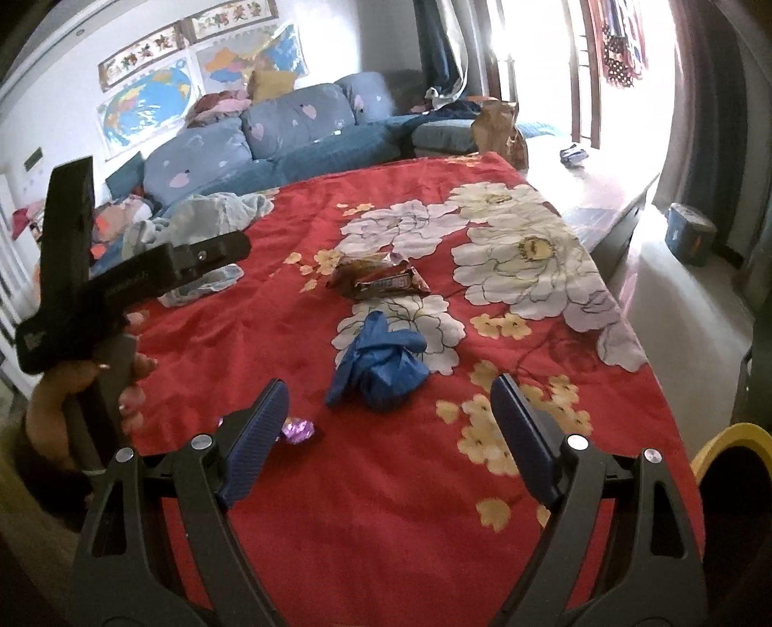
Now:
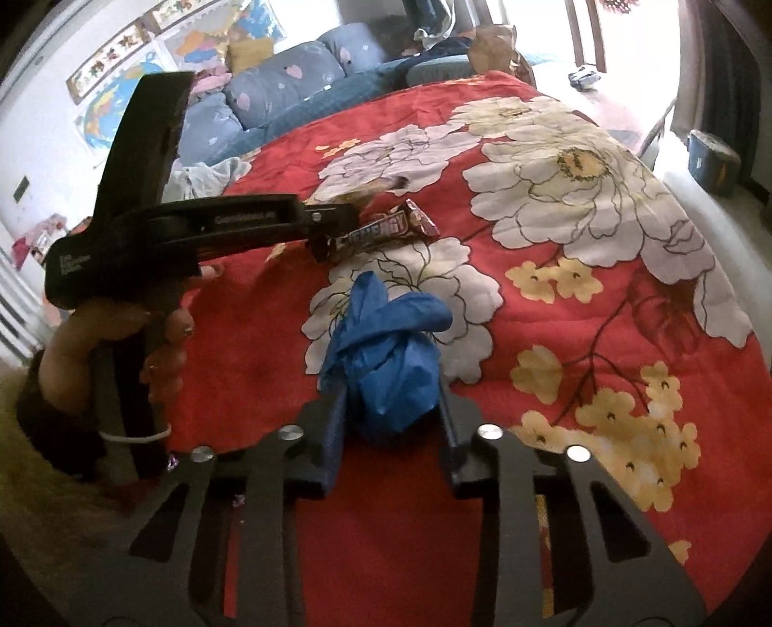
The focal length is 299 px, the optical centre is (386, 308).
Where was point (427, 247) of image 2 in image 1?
[421, 299]
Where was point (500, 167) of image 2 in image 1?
[478, 248]
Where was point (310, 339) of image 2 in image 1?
[337, 349]
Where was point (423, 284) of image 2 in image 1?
[417, 319]
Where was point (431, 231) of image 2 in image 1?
[424, 289]
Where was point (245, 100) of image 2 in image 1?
[259, 130]
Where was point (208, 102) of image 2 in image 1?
[225, 124]
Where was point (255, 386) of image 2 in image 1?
[295, 376]
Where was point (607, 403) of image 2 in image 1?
[525, 392]
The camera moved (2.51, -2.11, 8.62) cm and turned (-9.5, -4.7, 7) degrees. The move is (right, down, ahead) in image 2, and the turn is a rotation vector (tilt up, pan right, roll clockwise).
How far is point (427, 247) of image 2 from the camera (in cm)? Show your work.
In image 1: (421, 299)
Lens distortion: small
Without the rotation = (421, 299) rotated by (9.5, 4.7, -7) degrees = (443, 242)
Shift in x = 443 - 427 = 16 px
Pixels from centre = 443 - 386 = 57 px
Depth = (focal length * move right - pixels from centre * move ahead) / shift = (299 * 2.51 - 57 * 8.62) / 16 = (750.49 - 491.34) / 16 = 259.15 / 16 = 16.2 cm
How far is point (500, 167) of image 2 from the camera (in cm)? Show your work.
In image 1: (478, 248)
Lens distortion: too large to triangulate
Depth by eye ≈ 18.8 cm
